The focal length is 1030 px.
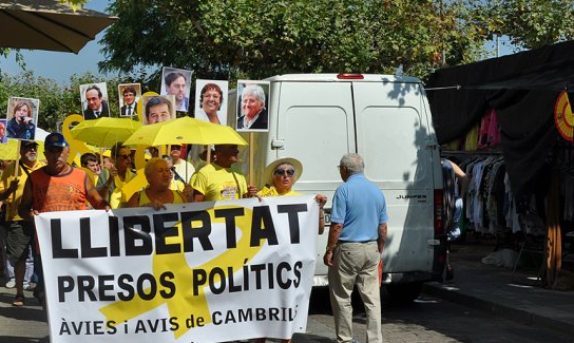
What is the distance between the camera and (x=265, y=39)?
72.5 feet

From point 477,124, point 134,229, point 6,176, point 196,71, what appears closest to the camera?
point 134,229

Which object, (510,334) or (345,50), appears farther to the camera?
(345,50)

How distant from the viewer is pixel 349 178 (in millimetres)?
9812

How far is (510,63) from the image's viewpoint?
15963 millimetres

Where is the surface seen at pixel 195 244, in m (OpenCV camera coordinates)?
(-0.82, 0.65, 9.24)

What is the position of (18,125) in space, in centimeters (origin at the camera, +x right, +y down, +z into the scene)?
(-372, -65, 1416)

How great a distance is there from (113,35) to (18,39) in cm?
3454

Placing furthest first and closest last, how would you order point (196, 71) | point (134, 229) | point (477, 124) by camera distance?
point (196, 71)
point (477, 124)
point (134, 229)

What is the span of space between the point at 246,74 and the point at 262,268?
14135mm

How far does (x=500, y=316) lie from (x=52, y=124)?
68056 mm

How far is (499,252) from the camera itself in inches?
699

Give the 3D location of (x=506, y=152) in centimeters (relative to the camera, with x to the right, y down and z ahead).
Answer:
(327, -28, 1553)

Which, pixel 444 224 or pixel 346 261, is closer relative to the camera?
pixel 346 261

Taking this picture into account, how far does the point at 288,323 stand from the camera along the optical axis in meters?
9.30

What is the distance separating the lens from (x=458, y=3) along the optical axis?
27.4 meters

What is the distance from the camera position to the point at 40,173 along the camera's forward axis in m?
10.6

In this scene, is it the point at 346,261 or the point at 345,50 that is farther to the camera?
the point at 345,50

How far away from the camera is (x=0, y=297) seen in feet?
43.8

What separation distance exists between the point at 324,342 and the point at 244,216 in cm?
191

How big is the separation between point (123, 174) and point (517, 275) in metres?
6.43

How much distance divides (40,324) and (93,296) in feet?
8.07

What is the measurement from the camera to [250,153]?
12.7m
